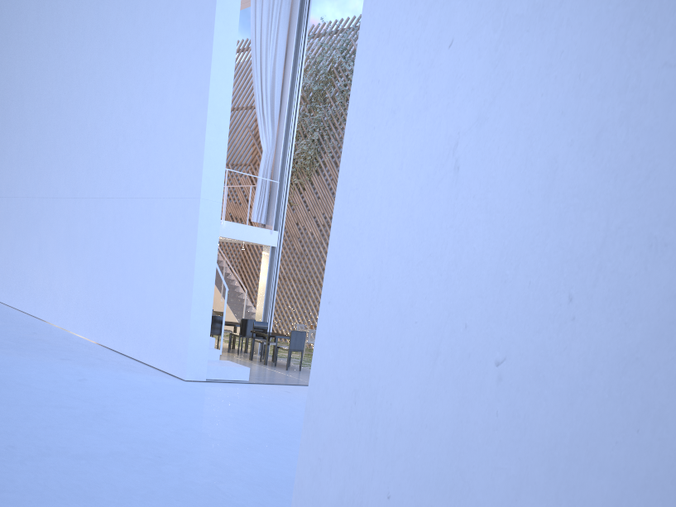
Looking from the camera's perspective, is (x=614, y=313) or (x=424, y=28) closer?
(x=614, y=313)

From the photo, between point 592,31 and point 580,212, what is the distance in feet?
0.59

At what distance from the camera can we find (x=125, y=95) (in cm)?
695

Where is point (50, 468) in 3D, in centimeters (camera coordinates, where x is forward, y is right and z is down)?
(279, -124, 86)

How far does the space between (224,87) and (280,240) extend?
284cm

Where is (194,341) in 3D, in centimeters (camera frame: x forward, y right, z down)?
(569, -117, 66)

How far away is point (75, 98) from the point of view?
7943mm

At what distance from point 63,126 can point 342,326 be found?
7813mm

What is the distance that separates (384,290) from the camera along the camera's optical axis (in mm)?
1056

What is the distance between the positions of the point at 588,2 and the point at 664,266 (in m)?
0.30

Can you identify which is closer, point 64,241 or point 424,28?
point 424,28

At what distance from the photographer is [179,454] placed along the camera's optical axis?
3.34 m

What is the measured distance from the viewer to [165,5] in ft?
21.1

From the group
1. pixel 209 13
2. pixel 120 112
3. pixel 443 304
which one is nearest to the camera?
pixel 443 304

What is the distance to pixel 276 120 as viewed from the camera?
8495 millimetres

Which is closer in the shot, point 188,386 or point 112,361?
point 188,386

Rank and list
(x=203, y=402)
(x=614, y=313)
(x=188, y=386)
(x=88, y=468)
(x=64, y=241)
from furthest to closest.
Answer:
(x=64, y=241)
(x=188, y=386)
(x=203, y=402)
(x=88, y=468)
(x=614, y=313)

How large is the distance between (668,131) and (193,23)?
562 centimetres

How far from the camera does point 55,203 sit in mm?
8346

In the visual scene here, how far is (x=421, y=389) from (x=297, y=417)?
157 inches

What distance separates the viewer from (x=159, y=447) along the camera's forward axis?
11.2 feet

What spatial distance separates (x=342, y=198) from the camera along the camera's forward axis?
3.81 feet

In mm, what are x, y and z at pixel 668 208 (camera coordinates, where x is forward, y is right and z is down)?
(760, 326, -38)
